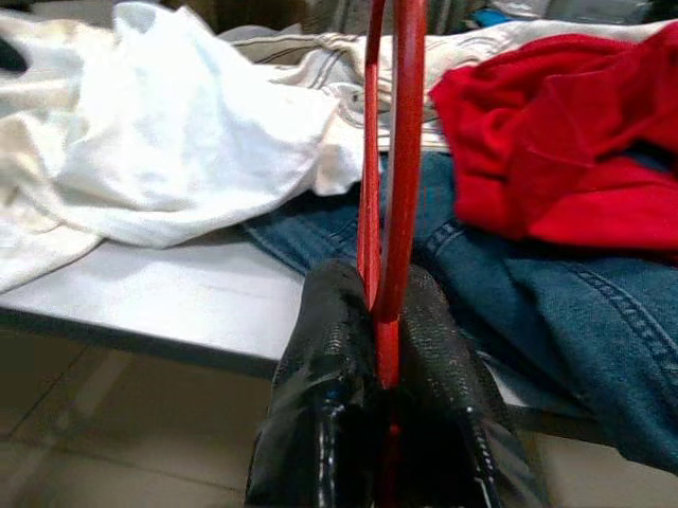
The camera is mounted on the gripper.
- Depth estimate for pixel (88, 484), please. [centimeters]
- Its depth is about 84.0 cm.
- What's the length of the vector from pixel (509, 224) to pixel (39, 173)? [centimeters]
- That's roughly 26.4 cm.
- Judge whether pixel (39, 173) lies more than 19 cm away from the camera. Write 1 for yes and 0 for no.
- 1
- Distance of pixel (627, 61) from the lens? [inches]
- 8.5 in or so.
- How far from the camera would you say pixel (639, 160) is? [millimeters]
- Maybe 211 mm.
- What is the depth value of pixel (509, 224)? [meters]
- Around 0.204 m.
